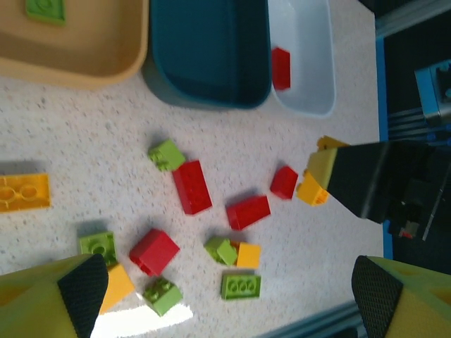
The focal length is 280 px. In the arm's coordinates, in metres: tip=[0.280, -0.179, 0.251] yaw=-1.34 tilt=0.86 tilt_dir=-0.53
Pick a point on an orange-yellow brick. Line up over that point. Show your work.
Orange-yellow brick: pixel (312, 190)
Spot straight below the gripper: (85, 221)
Offset right in the image ~ 0.156 m
Offset up in the image ~ 0.032 m
Image right, in the arm's axes = (cos(yaw), sin(yaw)) = (cos(-1.34), sin(-1.34)) = (0.229, -0.973)
Image up, in the arm's axes = (-sin(yaw), cos(yaw)) = (0.973, 0.229)
Move = offset right * image right + offset up * image up = 0.156 * (0.229, -0.973) + 0.032 * (0.973, 0.229) = (0.067, -0.144) m
Goal = tip + move = (0.280, -0.179) + (0.067, -0.144) = (0.347, -0.323) m
Distance to move = sqrt(0.067**2 + (-0.144)**2) = 0.159 m
Lined up before moving (within 0.02 m)? 0.159 >= 0.02, so no
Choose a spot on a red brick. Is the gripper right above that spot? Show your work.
Red brick: pixel (280, 68)
Spot straight below the gripper: (85, 221)
Offset right in the image ~ 0.273 m
Offset up in the image ~ 0.238 m
Image right, in the arm's axes = (cos(yaw), sin(yaw)) = (cos(-1.34), sin(-1.34)) = (0.229, -0.973)
Image up, in the arm's axes = (-sin(yaw), cos(yaw)) = (0.973, 0.229)
Move = offset right * image right + offset up * image up = 0.273 * (0.229, -0.973) + 0.238 * (0.973, 0.229) = (0.294, -0.211) m
Goal = tip + move = (0.280, -0.179) + (0.294, -0.211) = (0.574, -0.390) m
Distance to move = sqrt(0.294**2 + (-0.211)**2) = 0.362 m
Lined up (within 0.02 m)? 0.362 >= 0.02, so no
